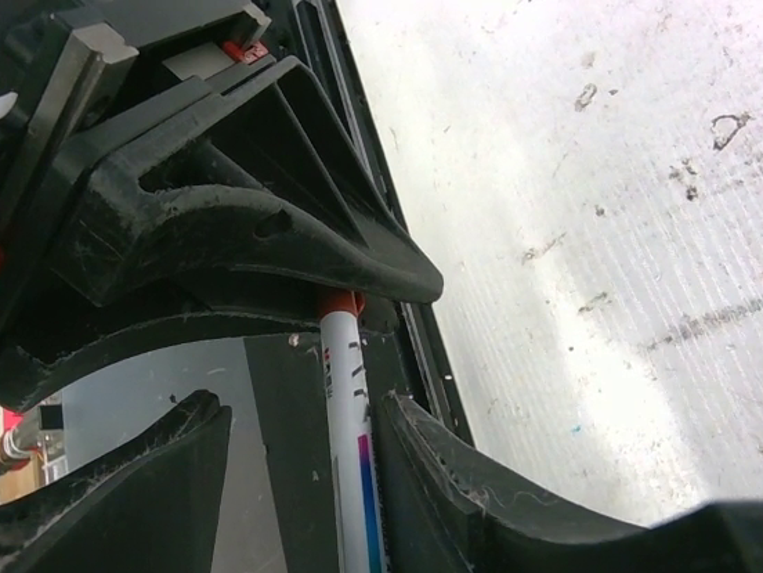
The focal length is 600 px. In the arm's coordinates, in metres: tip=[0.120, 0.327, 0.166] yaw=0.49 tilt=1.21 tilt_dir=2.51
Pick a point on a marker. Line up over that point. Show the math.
Marker: at (340, 367)
Going straight down, the gripper lands at: (585, 405)
Error right in the image ≈ 0.007 m, ignoring height (the point only appears left of the landing spot because of the viewpoint)
Error up in the image ≈ 0.010 m
Image right, in the arm's axes = (cos(yaw), sin(yaw)) = (cos(0.49), sin(0.49)) = (0.882, 0.471)
Image up, in the arm's axes = (-sin(yaw), cos(yaw)) = (-0.471, 0.882)
Move = error right × image right + error up × image up = 0.007 × (0.882, 0.471) + 0.010 × (-0.471, 0.882) = (0.001, 0.012) m
Target = tip + move = (0.120, 0.327) + (0.001, 0.012) = (0.121, 0.339) m
Length of the move = √(0.001² + 0.012²) = 0.012 m
Lined up already (within 0.02 m)? 0.012 < 0.02, so yes
